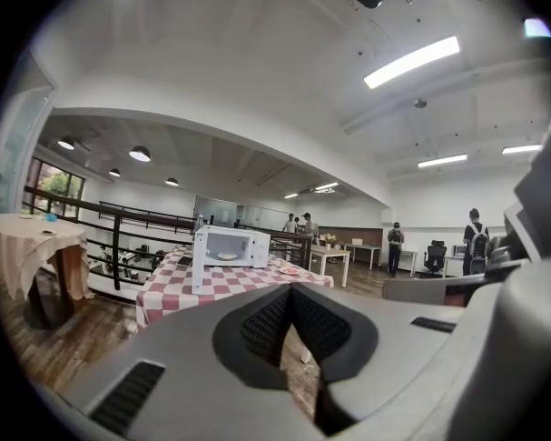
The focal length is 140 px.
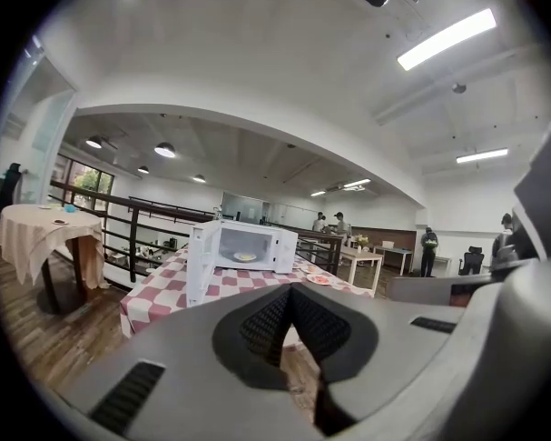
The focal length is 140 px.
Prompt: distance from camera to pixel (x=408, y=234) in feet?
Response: 11.2 feet

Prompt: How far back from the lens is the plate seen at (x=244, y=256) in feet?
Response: 2.5 feet

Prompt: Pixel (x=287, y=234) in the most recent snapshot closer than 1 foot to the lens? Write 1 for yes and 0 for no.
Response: 0

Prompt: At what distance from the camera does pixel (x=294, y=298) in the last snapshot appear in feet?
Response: 0.3 feet

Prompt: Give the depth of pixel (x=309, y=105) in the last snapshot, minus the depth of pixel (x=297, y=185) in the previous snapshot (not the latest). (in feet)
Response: -12.8 feet

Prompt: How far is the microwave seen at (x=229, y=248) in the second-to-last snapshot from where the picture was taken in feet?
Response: 3.2 feet

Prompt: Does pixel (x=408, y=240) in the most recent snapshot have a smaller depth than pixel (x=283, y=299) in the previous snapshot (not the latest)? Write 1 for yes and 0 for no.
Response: 0

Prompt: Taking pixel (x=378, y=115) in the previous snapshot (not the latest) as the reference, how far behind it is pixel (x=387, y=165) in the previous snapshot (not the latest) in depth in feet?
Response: 5.1 feet

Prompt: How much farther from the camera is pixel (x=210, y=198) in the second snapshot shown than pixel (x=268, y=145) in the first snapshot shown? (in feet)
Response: 10.1 feet

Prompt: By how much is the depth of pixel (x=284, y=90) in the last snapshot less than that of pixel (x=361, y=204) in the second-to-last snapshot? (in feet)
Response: 11.1 feet

